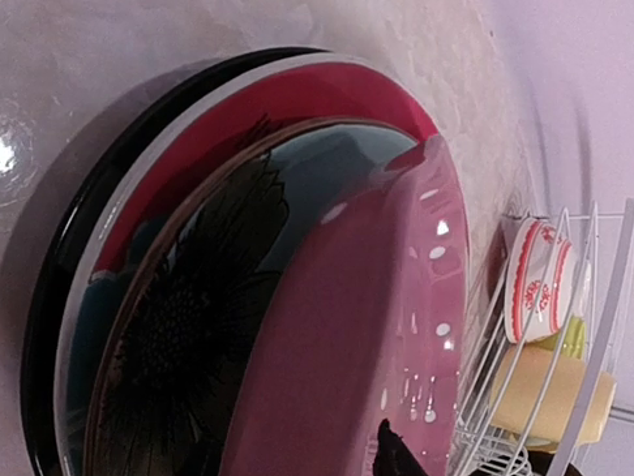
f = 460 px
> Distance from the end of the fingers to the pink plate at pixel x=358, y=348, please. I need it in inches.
1.7 inches, roughly.
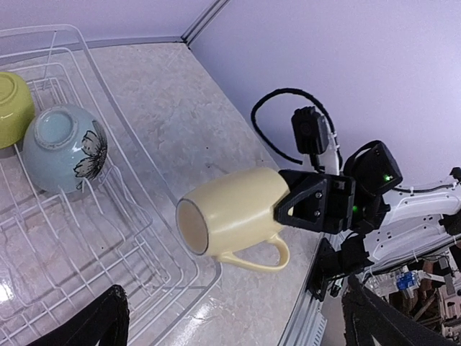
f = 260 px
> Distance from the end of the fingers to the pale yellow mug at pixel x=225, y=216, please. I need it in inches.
5.0 inches, roughly.
